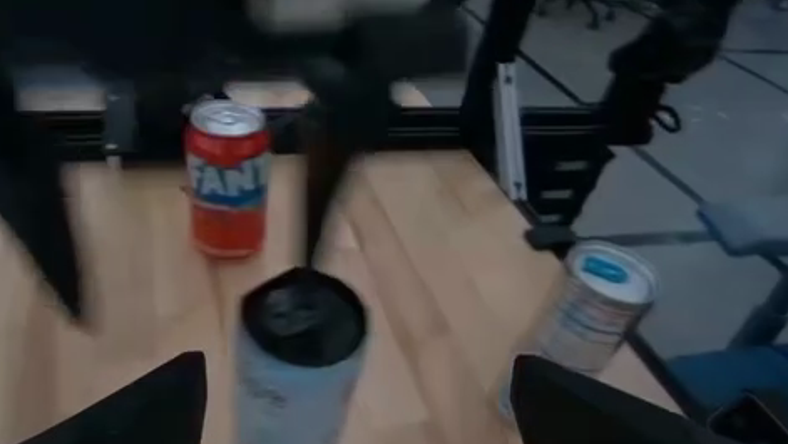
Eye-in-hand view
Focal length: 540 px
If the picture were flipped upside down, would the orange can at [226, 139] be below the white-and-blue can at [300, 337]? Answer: yes
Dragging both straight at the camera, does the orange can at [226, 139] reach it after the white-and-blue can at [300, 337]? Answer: yes
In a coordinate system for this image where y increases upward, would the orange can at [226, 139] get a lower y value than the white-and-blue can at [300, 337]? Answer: no
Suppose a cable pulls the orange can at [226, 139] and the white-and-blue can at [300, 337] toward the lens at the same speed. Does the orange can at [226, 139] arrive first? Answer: no
